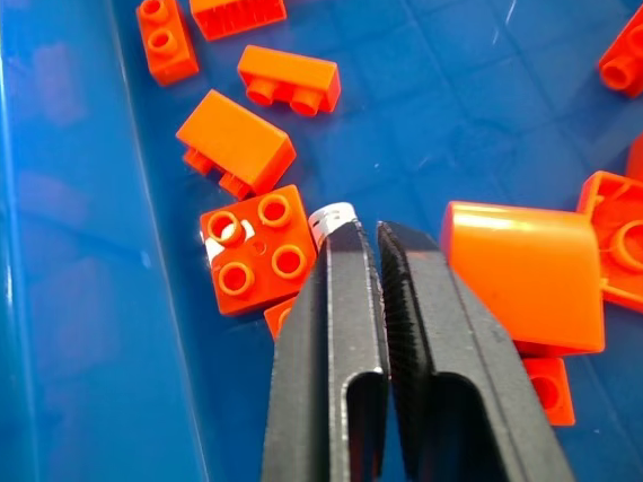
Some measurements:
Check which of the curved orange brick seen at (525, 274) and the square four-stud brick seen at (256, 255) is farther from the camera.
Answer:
That's the square four-stud brick.
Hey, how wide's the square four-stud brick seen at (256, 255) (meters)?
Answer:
About 0.030 m.
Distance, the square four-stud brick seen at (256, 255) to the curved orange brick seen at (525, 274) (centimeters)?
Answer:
They're about 7.0 cm apart.
